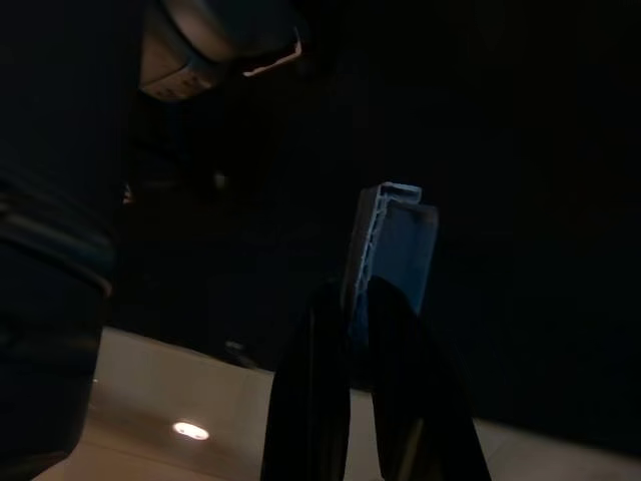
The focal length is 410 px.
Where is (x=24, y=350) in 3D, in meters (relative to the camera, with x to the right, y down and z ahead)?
(-0.105, 0.041, 0.142)

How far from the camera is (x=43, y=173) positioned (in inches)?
6.09

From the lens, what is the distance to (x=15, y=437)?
0.138m

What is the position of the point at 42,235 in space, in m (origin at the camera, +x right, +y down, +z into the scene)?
(-0.106, 0.000, 0.153)

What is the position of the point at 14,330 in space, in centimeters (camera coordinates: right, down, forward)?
(-10.6, 3.3, 13.9)

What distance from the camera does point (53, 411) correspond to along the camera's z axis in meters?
0.152

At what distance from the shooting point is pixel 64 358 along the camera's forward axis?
0.159m

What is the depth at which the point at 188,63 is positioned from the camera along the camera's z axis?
32.4 centimetres

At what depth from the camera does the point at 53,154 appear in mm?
160

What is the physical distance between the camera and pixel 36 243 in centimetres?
15.1

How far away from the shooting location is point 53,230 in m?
0.158

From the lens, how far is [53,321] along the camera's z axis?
15.5 centimetres
